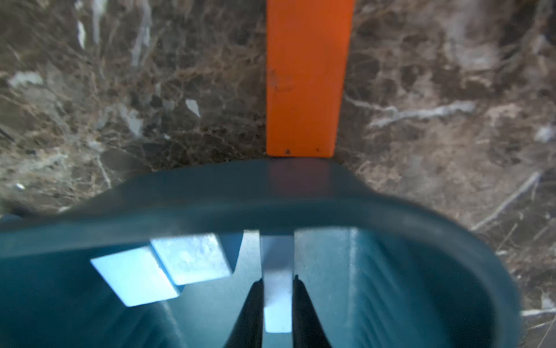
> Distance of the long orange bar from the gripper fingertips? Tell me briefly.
Something like 9.0 centimeters.
